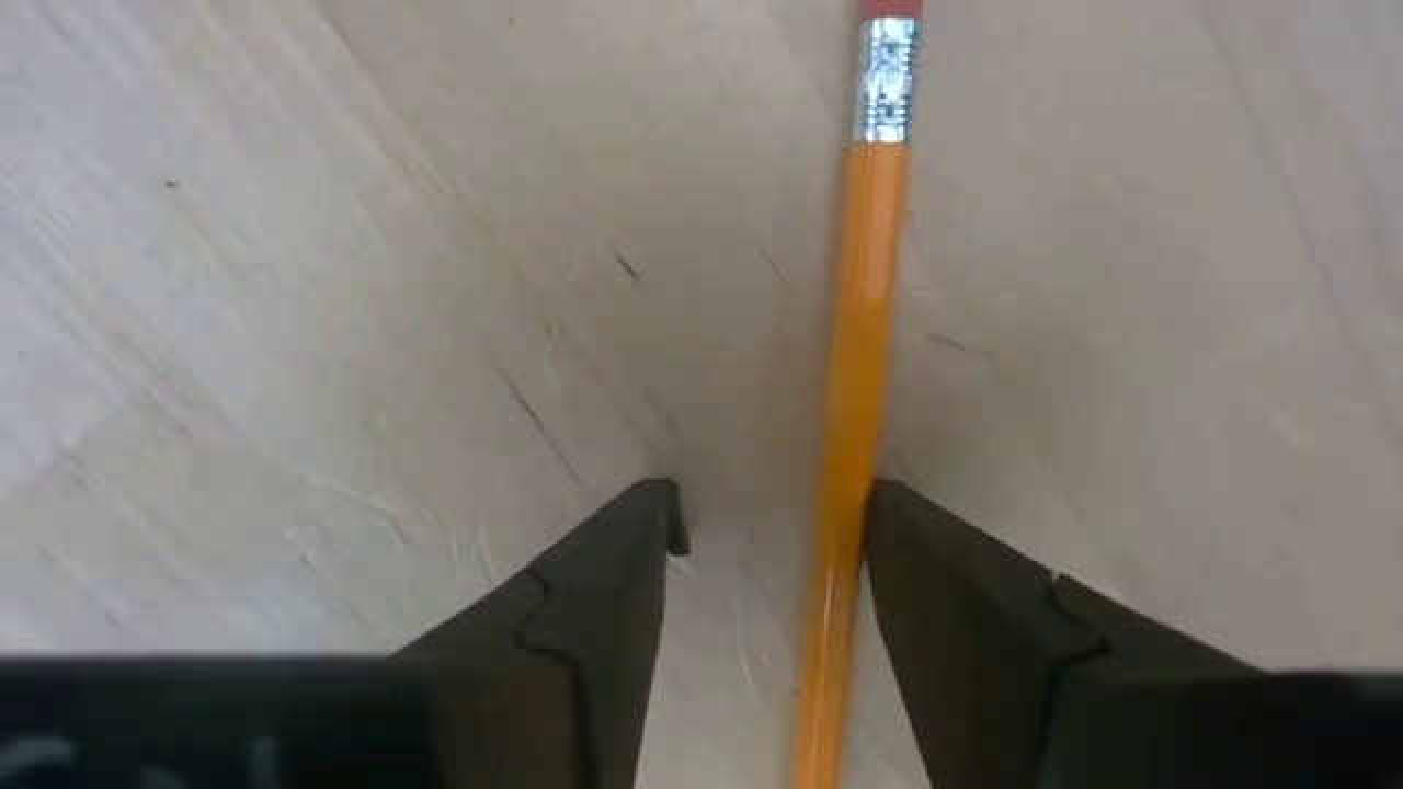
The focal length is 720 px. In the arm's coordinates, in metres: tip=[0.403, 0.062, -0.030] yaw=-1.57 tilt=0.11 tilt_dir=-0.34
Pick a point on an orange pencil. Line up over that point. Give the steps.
Orange pencil: at (851, 417)
Going straight down, the gripper lands at: (768, 511)
Offset right in the image: about 0.007 m
Offset up in the image: about 0.020 m
Image right, in the arm's axes = (cos(yaw), sin(yaw)) = (cos(-1.57), sin(-1.57)) = (0.001, -1.000)
Image up, in the arm's axes = (-sin(yaw), cos(yaw)) = (1.000, 0.001)
Move = offset right * image right + offset up * image up = 0.007 * (0.001, -1.000) + 0.020 * (1.000, 0.001) = (0.020, -0.007) m
Goal = tip + move = (0.403, 0.062) + (0.020, -0.007) = (0.423, 0.055) m
Length of the move = sqrt(0.020^2 + (-0.007)^2) = 0.021 m
Already lined up (within 0.02 m)? 0.021 >= 0.02, so no
